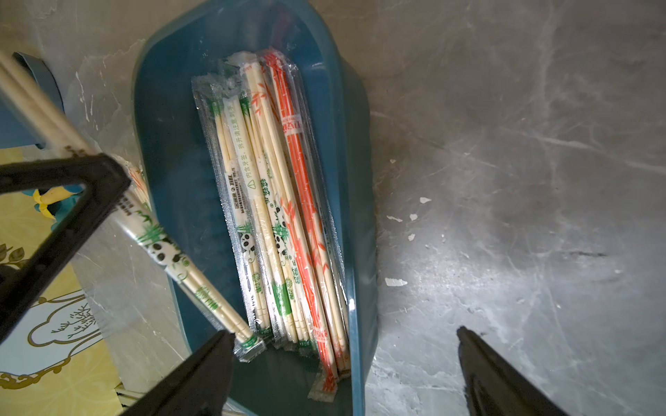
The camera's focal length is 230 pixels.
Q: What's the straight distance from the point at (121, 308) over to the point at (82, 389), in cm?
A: approx. 26.3 centimetres
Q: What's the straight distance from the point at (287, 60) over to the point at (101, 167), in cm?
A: approx. 12.1 centimetres
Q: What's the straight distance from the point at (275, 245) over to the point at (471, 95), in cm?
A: approx. 16.7 centimetres
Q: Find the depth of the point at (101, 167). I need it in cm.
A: approx. 9.8 centimetres
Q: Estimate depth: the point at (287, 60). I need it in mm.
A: approx. 162 millimetres
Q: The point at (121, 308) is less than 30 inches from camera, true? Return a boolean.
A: true
